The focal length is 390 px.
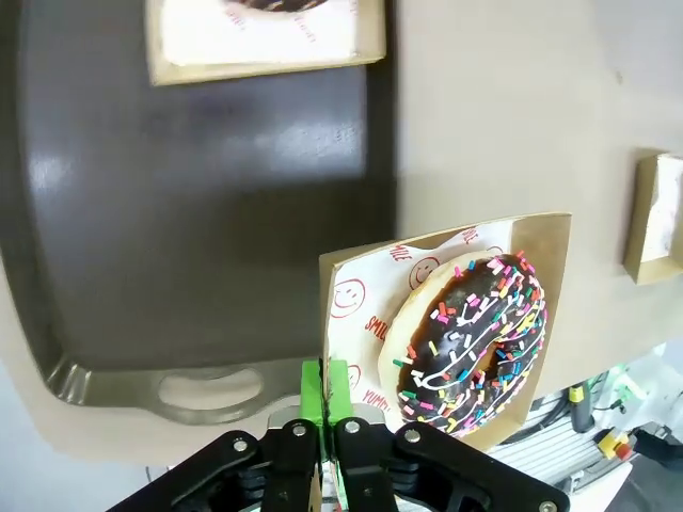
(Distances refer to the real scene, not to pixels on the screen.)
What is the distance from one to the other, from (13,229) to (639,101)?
601mm

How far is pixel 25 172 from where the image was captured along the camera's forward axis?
21.0cm

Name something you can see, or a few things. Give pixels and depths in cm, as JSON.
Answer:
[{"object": "paper-lined box", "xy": [544, 238], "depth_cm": 18.2}]

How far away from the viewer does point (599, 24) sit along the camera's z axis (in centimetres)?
26.4

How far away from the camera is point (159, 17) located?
17.9 cm

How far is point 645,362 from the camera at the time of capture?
2.065 feet

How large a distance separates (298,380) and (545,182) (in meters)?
0.272

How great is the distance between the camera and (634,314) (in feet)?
1.316

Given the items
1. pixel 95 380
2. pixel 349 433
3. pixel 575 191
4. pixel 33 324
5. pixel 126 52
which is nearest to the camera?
pixel 349 433

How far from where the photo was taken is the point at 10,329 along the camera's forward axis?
0.805 ft

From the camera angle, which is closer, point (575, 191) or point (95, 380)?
point (95, 380)

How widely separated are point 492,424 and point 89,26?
1.219 feet

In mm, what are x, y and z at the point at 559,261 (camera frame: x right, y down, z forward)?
(119, -1, 182)

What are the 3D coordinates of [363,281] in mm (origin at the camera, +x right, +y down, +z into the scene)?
(11, 7, 150)

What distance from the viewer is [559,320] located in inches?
14.34

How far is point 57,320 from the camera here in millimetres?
253

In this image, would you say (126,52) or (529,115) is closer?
(126,52)

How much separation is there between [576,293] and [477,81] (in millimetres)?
247
